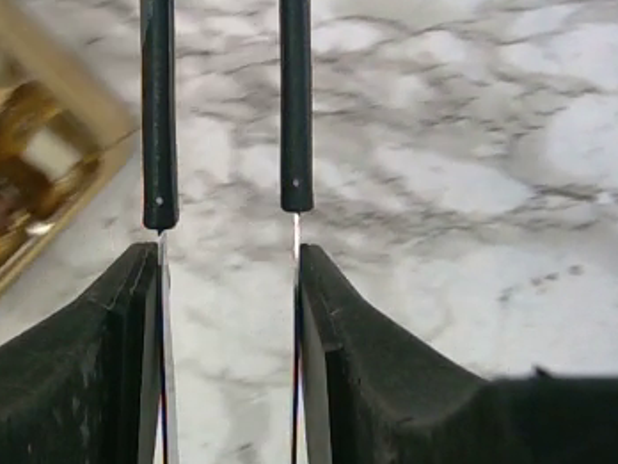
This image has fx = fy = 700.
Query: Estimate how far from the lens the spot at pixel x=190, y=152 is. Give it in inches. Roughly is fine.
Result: 13 in
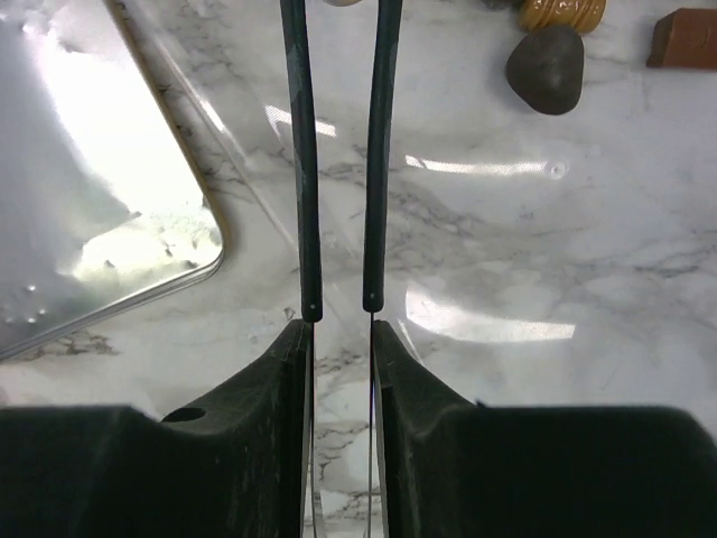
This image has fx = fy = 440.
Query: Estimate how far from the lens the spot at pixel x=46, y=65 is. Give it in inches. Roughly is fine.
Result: 8 in
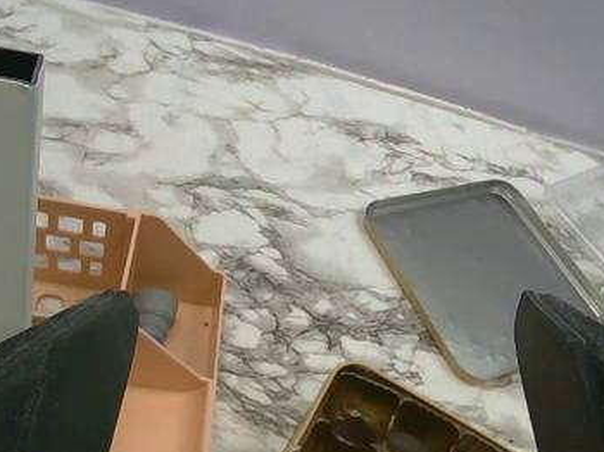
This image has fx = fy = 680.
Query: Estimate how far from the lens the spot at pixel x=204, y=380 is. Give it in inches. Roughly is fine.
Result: 16 in
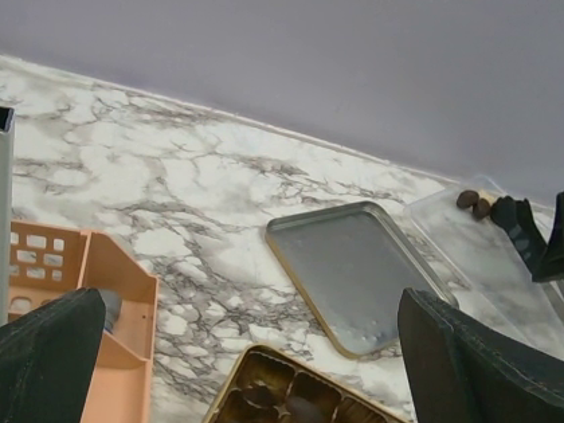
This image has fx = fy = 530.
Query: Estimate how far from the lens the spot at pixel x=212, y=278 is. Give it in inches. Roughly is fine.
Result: 21 in
